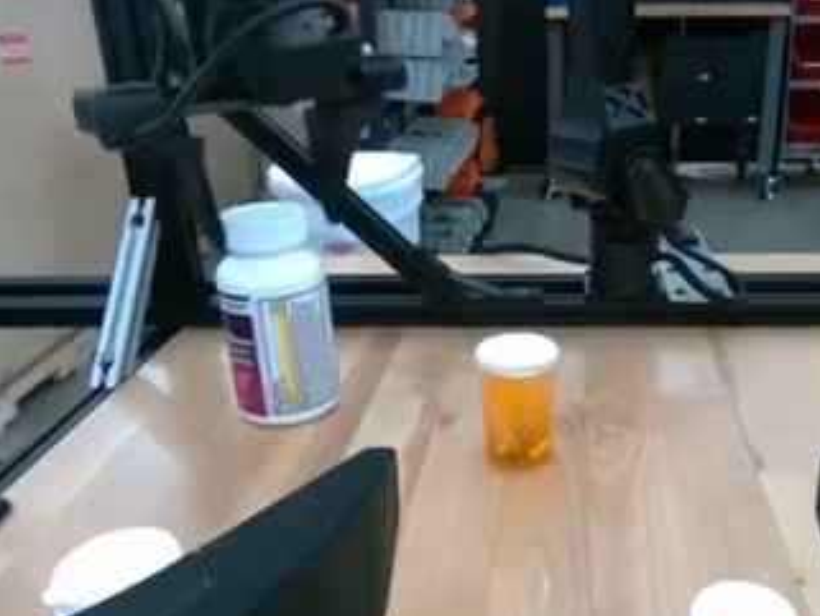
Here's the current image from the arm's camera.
Query: To keep a tool well away from the cap seen at (x=742, y=614), on which side of the white-capped medicine bottle seen at (x=272, y=269) should it wait, right or left in the image?
Result: Left.
Query: Which has fewer pixel columns between it and the image's left edge: the white-capped medicine bottle seen at (x=272, y=269) or the cap seen at (x=742, y=614)?
Result: The white-capped medicine bottle.
